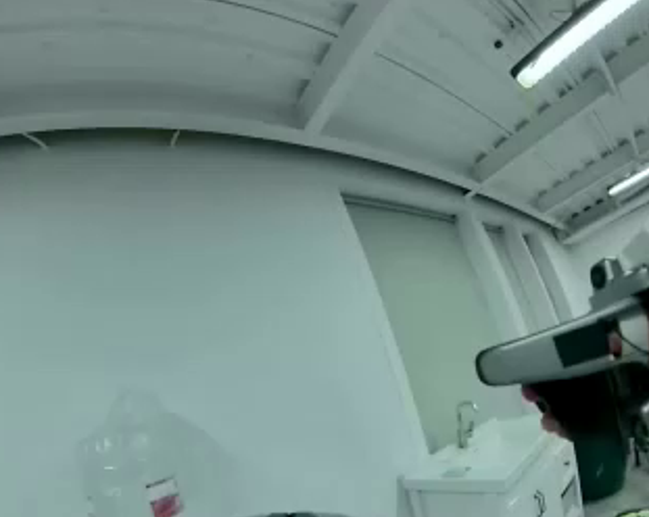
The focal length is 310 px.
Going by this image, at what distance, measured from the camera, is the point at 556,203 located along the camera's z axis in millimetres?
3387

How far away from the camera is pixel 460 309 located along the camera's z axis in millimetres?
2291

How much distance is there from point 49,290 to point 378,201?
2071 millimetres

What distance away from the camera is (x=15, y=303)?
873 mm

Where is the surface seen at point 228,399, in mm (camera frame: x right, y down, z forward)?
(-372, 540, 1092)

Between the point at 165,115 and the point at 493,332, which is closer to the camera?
the point at 165,115

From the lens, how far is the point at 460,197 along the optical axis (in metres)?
2.81

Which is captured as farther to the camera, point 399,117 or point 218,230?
point 399,117

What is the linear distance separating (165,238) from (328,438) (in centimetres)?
114.9

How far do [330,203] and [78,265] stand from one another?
1.37m

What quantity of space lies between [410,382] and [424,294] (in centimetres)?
66.2

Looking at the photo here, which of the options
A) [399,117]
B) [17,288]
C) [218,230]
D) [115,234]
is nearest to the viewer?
[17,288]

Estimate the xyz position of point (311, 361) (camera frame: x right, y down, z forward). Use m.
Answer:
(-0.050, 0.460, 1.355)

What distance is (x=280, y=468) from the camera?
1043 millimetres

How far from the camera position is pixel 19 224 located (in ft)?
3.35

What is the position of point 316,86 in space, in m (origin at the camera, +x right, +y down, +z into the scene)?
(-0.027, -0.940, 1.716)

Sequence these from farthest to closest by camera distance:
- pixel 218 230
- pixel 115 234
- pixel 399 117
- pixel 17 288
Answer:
pixel 399 117 → pixel 218 230 → pixel 115 234 → pixel 17 288

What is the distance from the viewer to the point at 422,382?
175.3 cm

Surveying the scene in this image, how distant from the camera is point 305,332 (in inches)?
55.63

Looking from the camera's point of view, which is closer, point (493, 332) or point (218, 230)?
point (218, 230)

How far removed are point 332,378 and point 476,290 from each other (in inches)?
67.48

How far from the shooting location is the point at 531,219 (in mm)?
3545

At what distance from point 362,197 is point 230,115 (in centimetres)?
102.4
